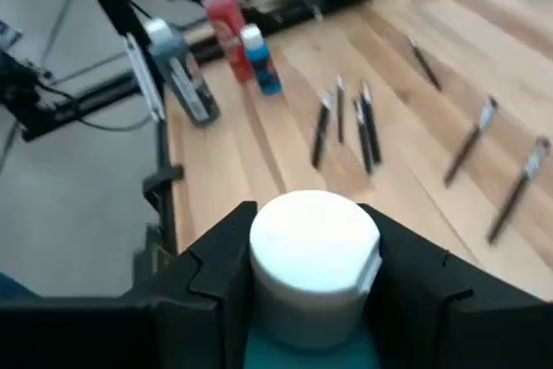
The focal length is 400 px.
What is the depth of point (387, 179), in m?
0.429
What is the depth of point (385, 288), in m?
0.080
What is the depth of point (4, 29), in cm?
283.5
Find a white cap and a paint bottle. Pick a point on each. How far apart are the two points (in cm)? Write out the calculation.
White cap: pixel (252, 39), depth ≈ 54.5 cm
Paint bottle: pixel (168, 50), depth ≈ 50.9 cm
Difference in the image plane ≈ 10.9 cm
Depth difference = 54.5 - 50.9 = 3.6 cm
Straight-line distance = √(difference in the image plane² + depth difference²) = √(10.9² + 3.6²) = 11.5 cm
